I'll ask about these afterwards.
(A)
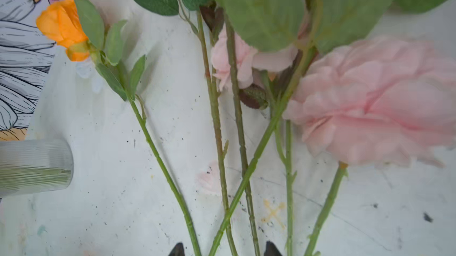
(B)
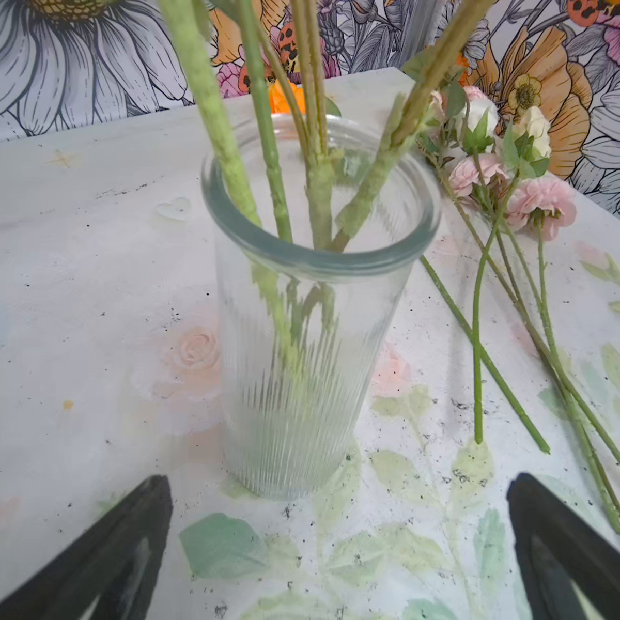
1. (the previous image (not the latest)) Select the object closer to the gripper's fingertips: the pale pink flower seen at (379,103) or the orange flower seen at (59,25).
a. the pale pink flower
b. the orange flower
a
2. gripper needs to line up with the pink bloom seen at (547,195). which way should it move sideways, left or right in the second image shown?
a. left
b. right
b
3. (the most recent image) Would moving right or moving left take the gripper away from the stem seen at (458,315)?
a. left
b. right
a
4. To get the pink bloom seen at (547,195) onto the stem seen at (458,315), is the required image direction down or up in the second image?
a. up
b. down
b
